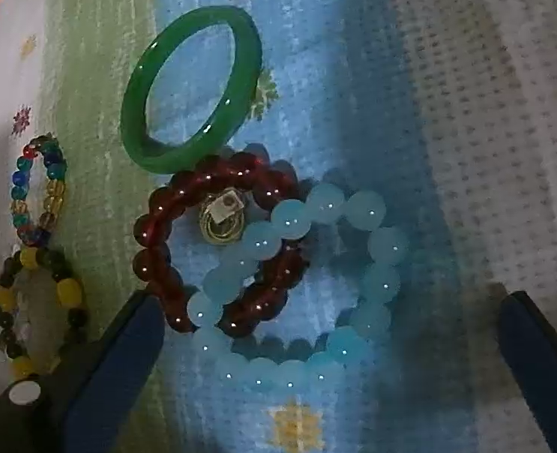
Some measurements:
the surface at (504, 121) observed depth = 0.115 m
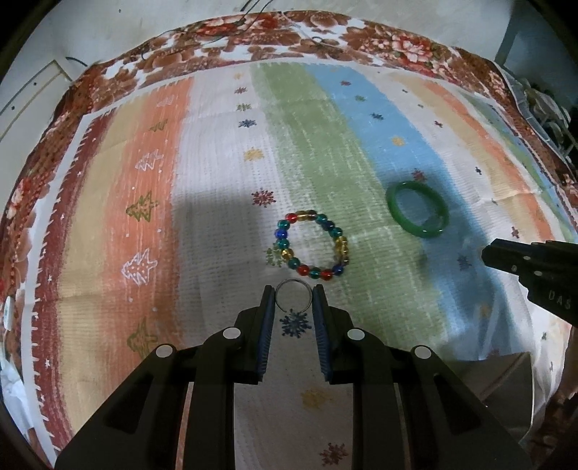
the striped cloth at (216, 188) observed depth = 0.212 m
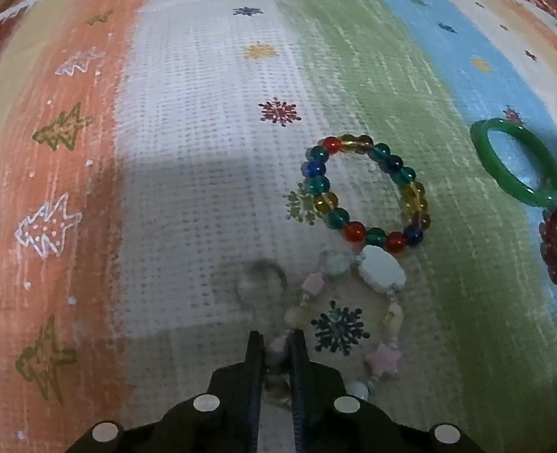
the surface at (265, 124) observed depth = 0.170 m
